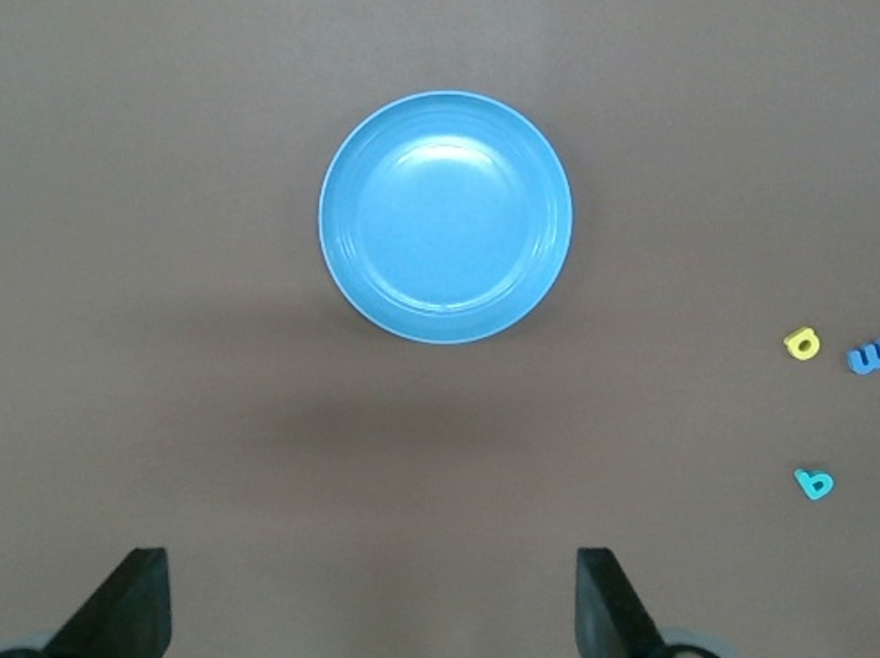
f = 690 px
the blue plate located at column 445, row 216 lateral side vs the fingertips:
right
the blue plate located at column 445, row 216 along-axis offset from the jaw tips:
40.1 cm
